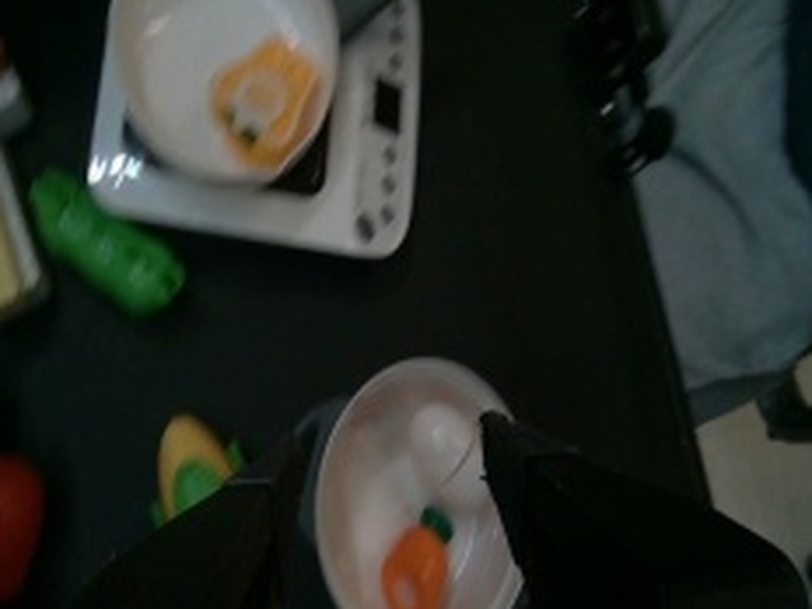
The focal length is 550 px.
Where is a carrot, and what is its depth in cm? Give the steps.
Position in the image: (421, 579)
Endpoints: (383, 567), (445, 572)
Apparent span = √((445 − 383)² + (572 − 567)²) = 62 px
Physical span ≈ 3.4 cm
Distance from the camera = focal length × physical span / apparent span = 550 × 3.4 / 62 = 30.2 cm
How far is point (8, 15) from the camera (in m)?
0.345
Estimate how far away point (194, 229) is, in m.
0.322
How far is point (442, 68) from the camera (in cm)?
37.7
